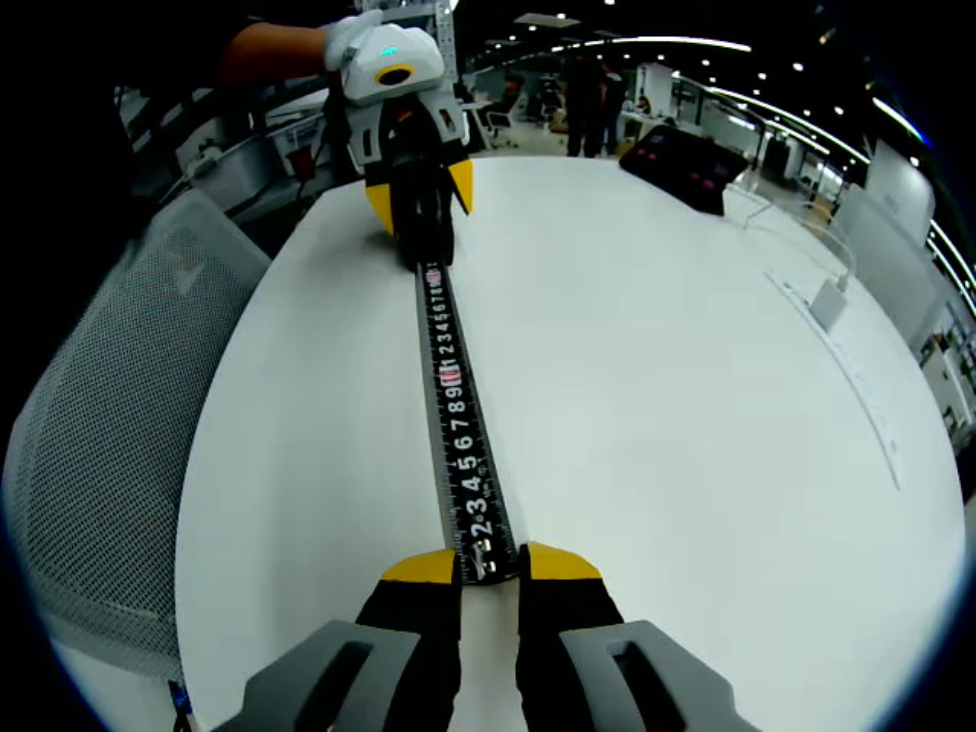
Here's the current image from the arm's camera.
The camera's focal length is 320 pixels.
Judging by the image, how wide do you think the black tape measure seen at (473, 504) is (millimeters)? around 26 millimeters
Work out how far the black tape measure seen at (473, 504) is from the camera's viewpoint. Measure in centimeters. around 13.0 centimeters
